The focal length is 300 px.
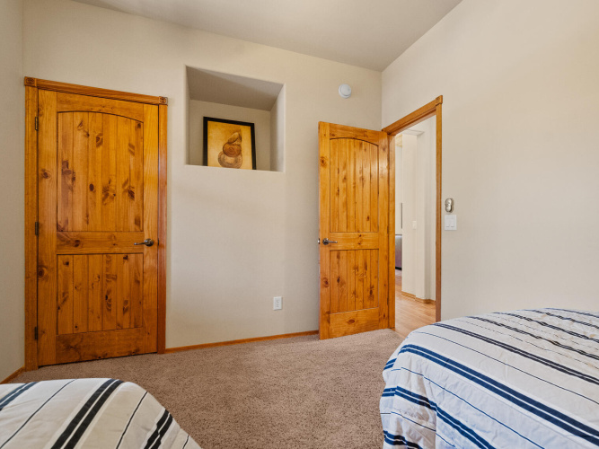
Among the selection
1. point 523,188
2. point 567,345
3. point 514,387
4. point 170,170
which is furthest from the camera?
point 170,170

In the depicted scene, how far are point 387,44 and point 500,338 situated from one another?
281 cm

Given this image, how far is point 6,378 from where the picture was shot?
222cm

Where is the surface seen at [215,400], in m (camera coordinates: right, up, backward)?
(-0.49, -1.06, -1.88)

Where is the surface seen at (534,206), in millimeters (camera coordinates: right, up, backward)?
(1403, 109, -1642)

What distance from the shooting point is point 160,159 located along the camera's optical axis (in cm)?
270

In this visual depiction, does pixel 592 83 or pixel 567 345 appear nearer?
pixel 567 345

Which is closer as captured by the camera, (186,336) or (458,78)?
(458,78)

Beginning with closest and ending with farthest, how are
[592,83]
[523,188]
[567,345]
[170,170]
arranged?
[567,345] → [592,83] → [523,188] → [170,170]

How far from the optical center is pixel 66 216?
2548mm

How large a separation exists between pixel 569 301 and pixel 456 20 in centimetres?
216

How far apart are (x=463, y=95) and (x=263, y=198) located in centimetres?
191

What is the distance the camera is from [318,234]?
10.1 ft

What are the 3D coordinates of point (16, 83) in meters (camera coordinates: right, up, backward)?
(-1.99, 1.00, -2.39)

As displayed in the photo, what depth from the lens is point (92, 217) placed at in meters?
2.59

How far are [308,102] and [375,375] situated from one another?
8.34 ft

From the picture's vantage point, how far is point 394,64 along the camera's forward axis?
305cm

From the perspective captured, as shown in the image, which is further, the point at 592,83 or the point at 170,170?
the point at 170,170

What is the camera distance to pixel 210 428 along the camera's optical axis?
161cm

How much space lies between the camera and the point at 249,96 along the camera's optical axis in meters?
3.29

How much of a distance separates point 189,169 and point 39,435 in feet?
7.79

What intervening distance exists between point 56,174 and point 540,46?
3.45m

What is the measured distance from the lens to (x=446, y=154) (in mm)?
2326
